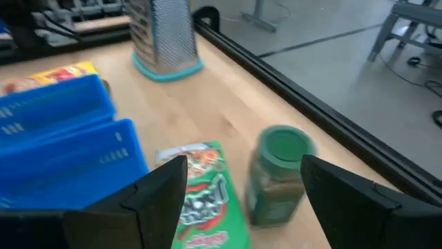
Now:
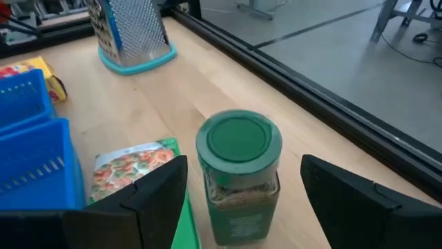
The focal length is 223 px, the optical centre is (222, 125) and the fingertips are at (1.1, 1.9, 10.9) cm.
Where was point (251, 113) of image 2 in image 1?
[293, 128]
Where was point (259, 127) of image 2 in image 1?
[300, 138]
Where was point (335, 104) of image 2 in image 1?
[342, 122]
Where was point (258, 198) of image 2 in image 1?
[294, 188]
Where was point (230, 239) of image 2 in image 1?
[264, 220]
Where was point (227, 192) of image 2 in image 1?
[275, 182]
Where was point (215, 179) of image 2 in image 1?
[268, 172]
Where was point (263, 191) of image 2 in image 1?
[299, 183]
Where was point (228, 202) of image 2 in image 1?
[274, 189]
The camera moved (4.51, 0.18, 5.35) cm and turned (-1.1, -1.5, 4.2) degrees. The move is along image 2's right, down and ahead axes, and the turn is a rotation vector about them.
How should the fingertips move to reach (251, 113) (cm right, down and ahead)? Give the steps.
Match in image 1: (293, 128)
Lens distortion: small
With the camera's turn undone = (293, 128) rotated by (1.1, 1.5, -4.2) degrees = (299, 118)
Shift in x = 299 - 251 = 48 px
Pixels from centre = 299 - 222 = 77 px
Depth = (focal length · move right - pixels from centre · move ahead) / shift = (223 · 4.51 - 77 · 5.35) / 48 = (1005.73 - 411.95) / 48 = 593.78 / 48 = 12.4 cm
Right of the camera = (x - centre x) · depth / focal length = (251 - 222) · 12.4 / 223 = 1.6 cm
Down from the camera = (y - centre y) · depth / focal length = (113 - 125) · 12.4 / 223 = -0.7 cm
Offset = (right, down, depth) - fingertips = (1.6, -0.7, 12.4) - (1.1, 1.9, 10.9) = (0.5, -2.6, 1.5) cm
Between the fingers? no
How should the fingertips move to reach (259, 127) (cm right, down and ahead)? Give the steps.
Match in image 1: (300, 138)
Lens distortion: small
With the camera's turn undone = (300, 138) rotated by (1.1, 1.5, -4.2) degrees = (307, 128)
Shift in x = 307 - 259 = 48 px
Pixels from centre = 307 - 222 = 85 px
Depth = (focal length · move right - pixels from centre · move ahead) / shift = (223 · 4.51 - 85 · 5.35) / 48 = (1005.73 - 454.75) / 48 = 550.98 / 48 = 11.5 cm
Right of the camera = (x - centre x) · depth / focal length = (259 - 222) · 11.5 / 223 = 1.9 cm
Down from the camera = (y - centre y) · depth / focal length = (127 - 125) · 11.5 / 223 = 0.1 cm
Offset = (right, down, depth) - fingertips = (1.9, 0.1, 11.5) - (1.1, 1.9, 10.9) = (0.8, -1.8, 0.6) cm
Between the fingers? maybe
